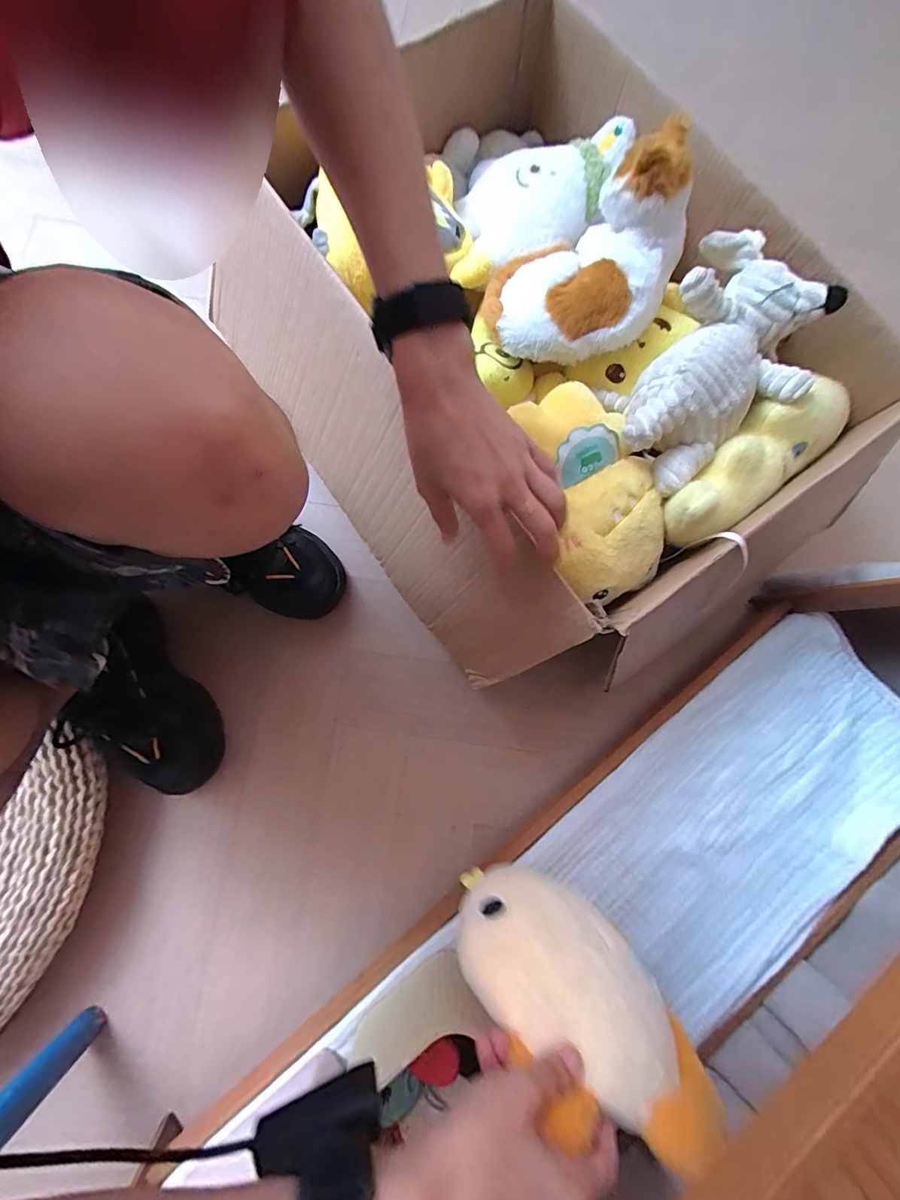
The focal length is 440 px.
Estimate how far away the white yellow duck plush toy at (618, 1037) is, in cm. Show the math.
Endpoints: (515, 864), (681, 1179)
True span ≈ 27.6 cm
Span in the image = sqrt((681 - 515)^2 + (1179 - 864)^2) = 356 px
Distance from the camera = focal length * true span / span in the image = 440 * 27.6 / 356 = 34.1 cm
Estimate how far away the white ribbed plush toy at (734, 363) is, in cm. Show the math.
Endpoints: (774, 259), (664, 498)
True span ≈ 25.1 cm
Span in the image = sqrt((774 - 664)^2 + (498 - 259)^2) = 263 px
Distance from the camera = focal length * true span / span in the image = 440 * 25.1 / 263 = 42.0 cm
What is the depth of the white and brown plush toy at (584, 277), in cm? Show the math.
Endpoints: (491, 340), (690, 152)
True span ≈ 26.1 cm
Span in the image = sqrt((690 - 491)^2 + (340 - 152)^2) = 274 px
Distance from the camera = focal length * true span / span in the image = 440 * 26.1 / 274 = 41.9 cm
